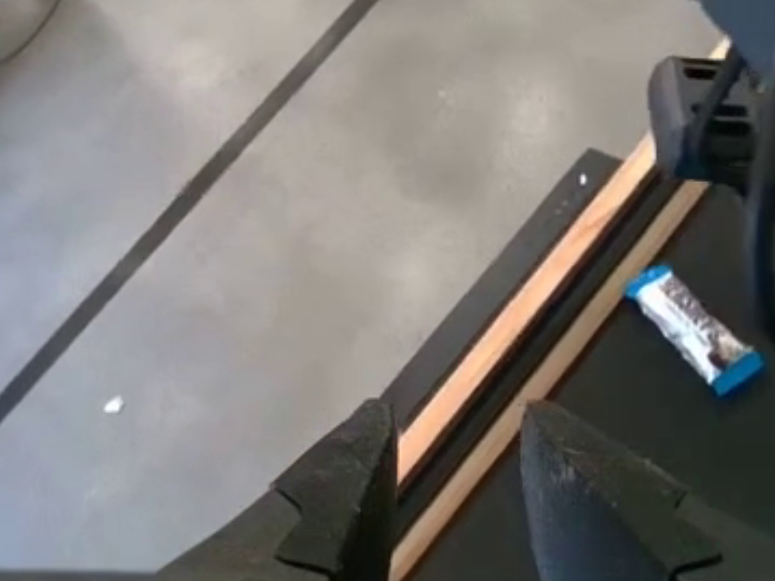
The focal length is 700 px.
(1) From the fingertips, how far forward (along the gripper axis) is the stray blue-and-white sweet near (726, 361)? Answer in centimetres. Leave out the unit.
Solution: 28.4
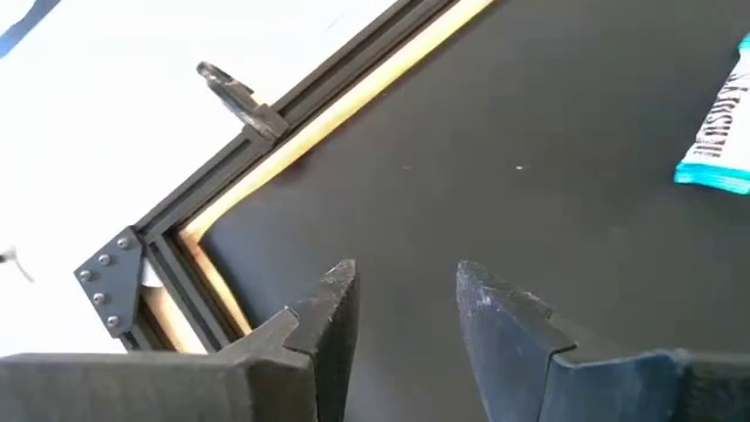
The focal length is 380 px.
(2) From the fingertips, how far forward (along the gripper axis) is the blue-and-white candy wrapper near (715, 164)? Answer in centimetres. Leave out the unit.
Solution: 11.4
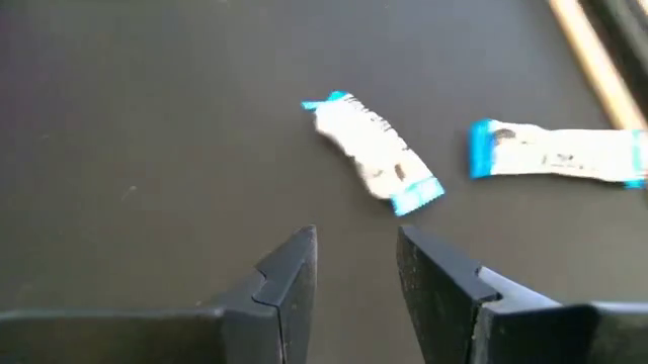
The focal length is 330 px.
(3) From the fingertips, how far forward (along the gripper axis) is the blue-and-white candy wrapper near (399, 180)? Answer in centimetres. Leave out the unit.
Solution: 7.6
